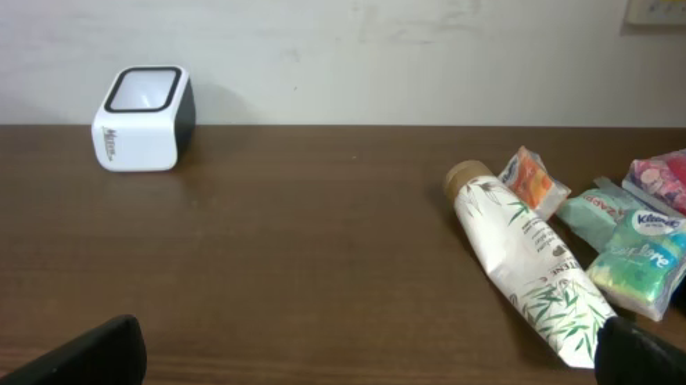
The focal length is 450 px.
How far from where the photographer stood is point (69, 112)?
643mm

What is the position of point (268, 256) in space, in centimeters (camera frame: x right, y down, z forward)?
(-6.3, 5.5, 38.8)

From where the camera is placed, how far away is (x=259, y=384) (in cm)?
28.3

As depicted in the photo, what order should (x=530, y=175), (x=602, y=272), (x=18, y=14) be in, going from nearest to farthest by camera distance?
(x=602, y=272)
(x=530, y=175)
(x=18, y=14)

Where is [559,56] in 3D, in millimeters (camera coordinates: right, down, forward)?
(284, -180, 570)

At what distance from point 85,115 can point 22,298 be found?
0.37 meters

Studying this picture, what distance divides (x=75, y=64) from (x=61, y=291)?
14.78 inches

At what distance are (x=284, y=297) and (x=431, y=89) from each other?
37.4cm

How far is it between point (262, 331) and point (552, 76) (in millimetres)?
499

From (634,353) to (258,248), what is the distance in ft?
1.12

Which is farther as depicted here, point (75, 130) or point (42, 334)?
point (75, 130)

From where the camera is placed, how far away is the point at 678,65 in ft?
1.87

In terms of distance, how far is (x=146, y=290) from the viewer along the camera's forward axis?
1.172 feet

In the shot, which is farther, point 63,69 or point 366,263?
point 63,69

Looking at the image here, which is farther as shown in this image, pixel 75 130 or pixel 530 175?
pixel 75 130

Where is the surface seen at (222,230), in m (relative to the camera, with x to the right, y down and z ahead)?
(-0.110, 0.035, 0.421)

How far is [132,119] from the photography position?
497 mm

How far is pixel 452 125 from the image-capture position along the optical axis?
24.76 inches

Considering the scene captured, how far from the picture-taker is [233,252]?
0.40 metres

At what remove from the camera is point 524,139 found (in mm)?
585

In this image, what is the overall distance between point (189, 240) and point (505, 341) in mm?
276

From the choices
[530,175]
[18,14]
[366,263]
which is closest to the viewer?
[366,263]

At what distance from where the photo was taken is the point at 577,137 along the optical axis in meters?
0.59
